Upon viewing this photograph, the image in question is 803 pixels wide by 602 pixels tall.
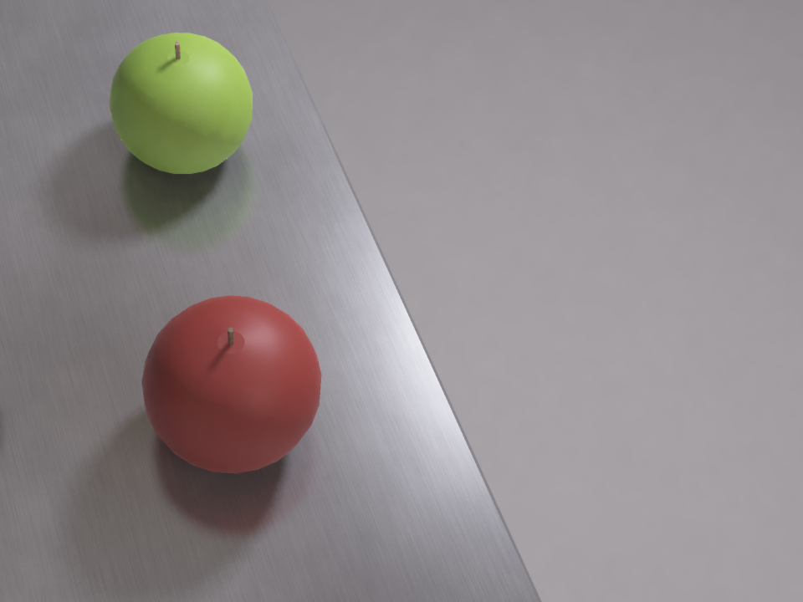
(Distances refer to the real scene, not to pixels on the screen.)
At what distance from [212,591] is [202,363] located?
0.336 ft

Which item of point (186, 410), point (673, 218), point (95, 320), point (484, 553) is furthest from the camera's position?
point (673, 218)

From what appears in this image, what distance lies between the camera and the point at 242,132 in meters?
0.629

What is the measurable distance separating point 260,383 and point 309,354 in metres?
0.031

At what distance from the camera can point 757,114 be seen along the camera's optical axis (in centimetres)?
181.8

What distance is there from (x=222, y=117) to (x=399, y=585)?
24.4 cm

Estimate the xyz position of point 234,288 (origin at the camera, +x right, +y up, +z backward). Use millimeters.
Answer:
(-84, 6, -616)

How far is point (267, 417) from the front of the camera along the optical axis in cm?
51.4

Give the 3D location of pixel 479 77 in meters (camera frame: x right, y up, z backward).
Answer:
(0.115, 0.330, -1.804)

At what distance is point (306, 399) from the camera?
1.730 ft

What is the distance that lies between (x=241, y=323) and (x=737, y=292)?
123.2 centimetres

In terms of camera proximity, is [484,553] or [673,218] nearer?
[484,553]

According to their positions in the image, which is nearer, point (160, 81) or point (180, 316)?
point (180, 316)

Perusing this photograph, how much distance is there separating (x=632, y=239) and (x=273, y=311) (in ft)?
3.925

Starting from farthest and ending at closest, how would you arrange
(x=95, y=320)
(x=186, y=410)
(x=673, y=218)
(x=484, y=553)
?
(x=673, y=218), (x=95, y=320), (x=484, y=553), (x=186, y=410)

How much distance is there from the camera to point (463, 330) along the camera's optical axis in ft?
5.133

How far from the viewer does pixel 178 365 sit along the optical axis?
1.685ft

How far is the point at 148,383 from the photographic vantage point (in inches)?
20.66

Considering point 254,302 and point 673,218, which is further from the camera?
point 673,218

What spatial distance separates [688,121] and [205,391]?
1416 mm

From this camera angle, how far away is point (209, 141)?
24.09 inches

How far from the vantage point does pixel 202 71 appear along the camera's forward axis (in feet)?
1.985

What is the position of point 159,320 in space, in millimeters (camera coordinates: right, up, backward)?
(-119, -10, -602)
